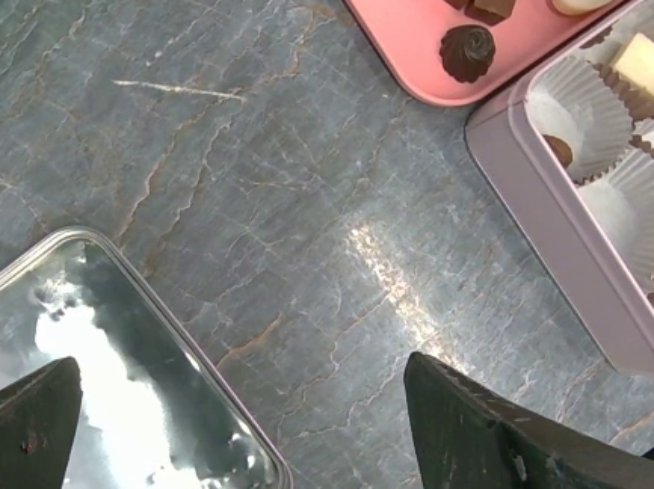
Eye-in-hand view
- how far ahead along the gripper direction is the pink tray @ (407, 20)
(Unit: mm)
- 232 millimetres.
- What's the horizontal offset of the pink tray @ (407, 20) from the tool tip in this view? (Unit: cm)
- Right 8.7 centimetres.
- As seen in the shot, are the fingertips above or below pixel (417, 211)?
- Below.
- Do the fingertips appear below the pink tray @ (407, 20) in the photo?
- Yes.
